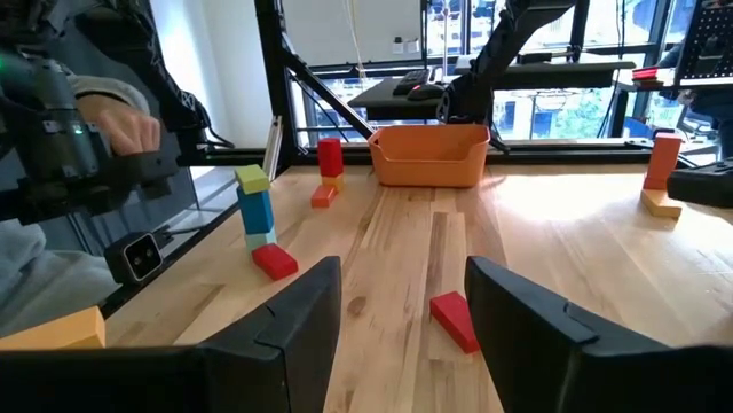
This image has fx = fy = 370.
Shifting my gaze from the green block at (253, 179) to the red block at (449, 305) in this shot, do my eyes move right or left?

Right.

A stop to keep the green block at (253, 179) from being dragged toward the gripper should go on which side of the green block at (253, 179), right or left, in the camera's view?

Right.

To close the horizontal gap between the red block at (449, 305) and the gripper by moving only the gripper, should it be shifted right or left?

Right.

